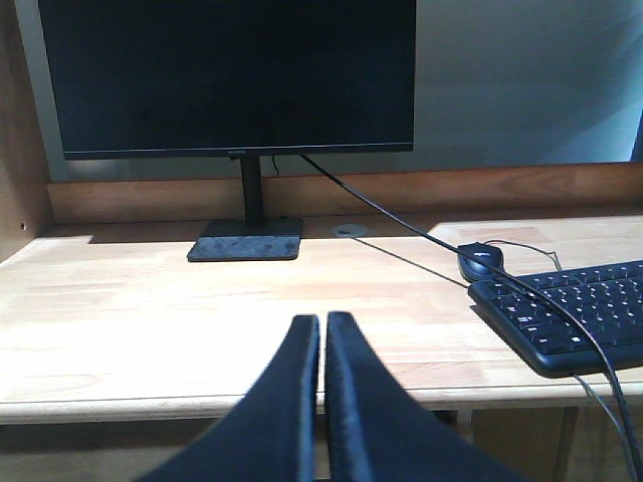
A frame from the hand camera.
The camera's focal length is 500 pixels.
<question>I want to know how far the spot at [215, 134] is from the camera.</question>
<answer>About 755 mm</answer>
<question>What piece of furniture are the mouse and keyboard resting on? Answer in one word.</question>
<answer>Desk</answer>
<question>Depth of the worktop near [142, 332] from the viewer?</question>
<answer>About 581 mm</answer>
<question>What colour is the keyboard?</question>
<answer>Black</answer>
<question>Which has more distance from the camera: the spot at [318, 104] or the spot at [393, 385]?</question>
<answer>The spot at [318, 104]</answer>
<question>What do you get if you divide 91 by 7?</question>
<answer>Dividing 91 by 7 gives 13.</answer>
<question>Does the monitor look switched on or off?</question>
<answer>The monitor looks switched off, as its screen is dark.</answer>
